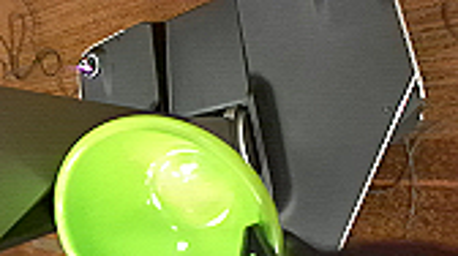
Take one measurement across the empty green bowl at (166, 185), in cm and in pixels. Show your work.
True size ≈ 9.9 cm
Opposite edges: (55, 185), (263, 185)
Apparent size = 263 - 55 = 208 px
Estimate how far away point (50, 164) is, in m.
0.135
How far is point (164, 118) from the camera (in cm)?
11.1
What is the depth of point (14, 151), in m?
0.125
